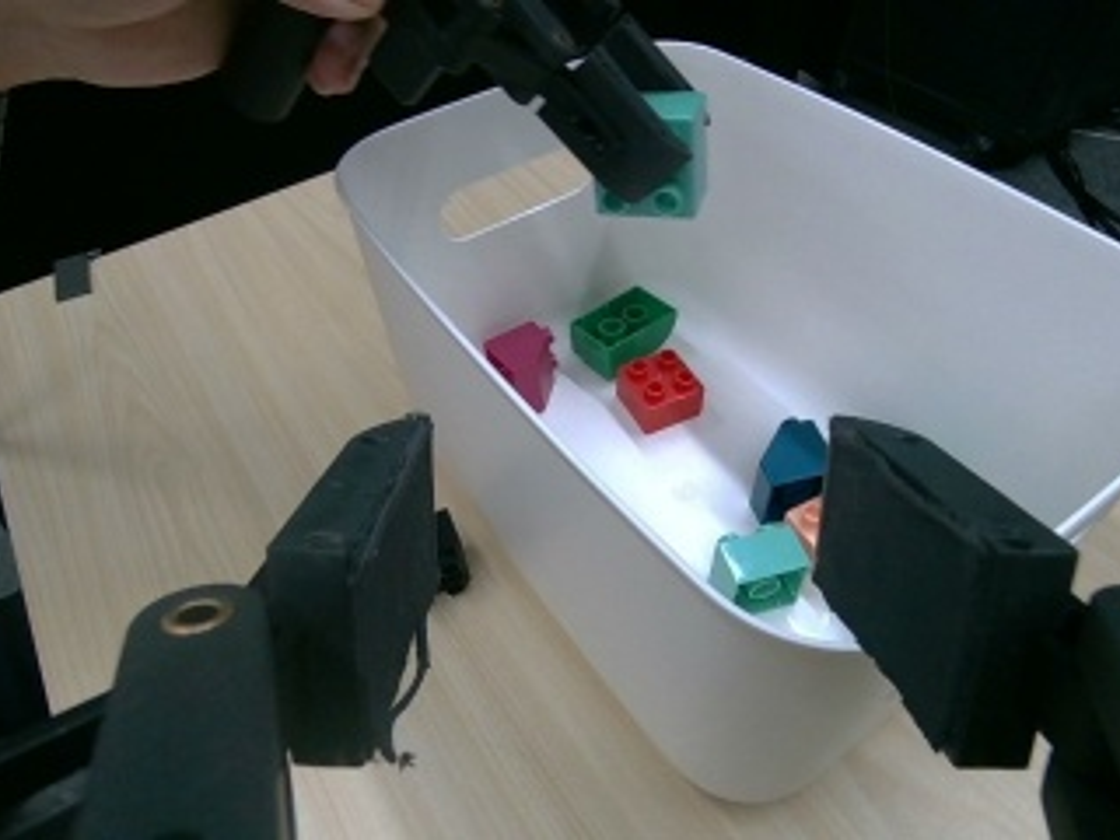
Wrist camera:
please estimate depth for the small teal brick at x=761, y=565 Answer: 288 mm
Tell me the distance from the camera to the green brick at x=621, y=330. Answer: 391 mm
